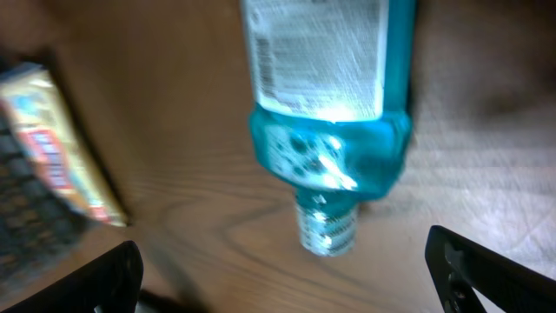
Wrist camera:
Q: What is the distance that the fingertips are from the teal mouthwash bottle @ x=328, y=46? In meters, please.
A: 0.076
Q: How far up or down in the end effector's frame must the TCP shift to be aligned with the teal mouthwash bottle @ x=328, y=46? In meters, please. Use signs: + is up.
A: 0.065
